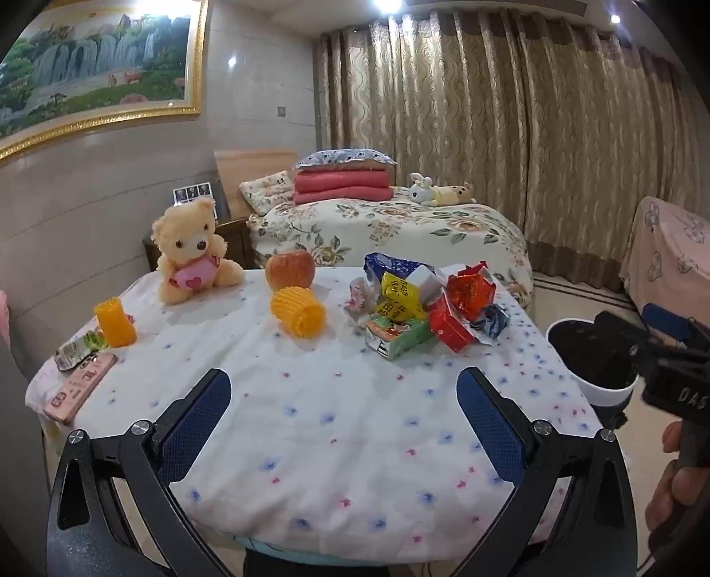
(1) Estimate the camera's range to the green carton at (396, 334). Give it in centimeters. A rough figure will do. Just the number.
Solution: 31
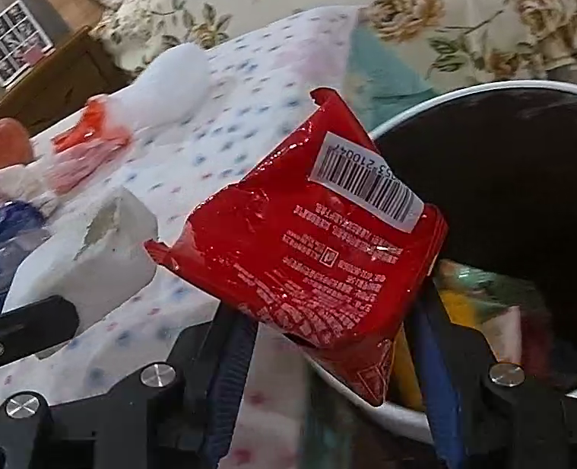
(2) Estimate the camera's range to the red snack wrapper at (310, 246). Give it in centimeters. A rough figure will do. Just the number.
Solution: 10
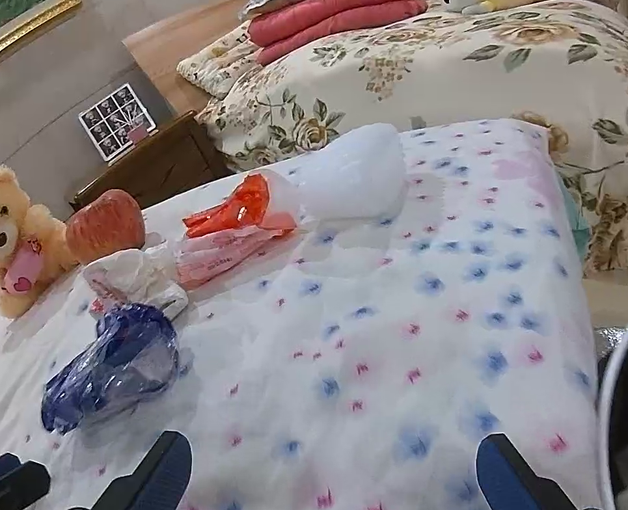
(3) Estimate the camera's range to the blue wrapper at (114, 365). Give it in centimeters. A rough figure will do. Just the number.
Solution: 19
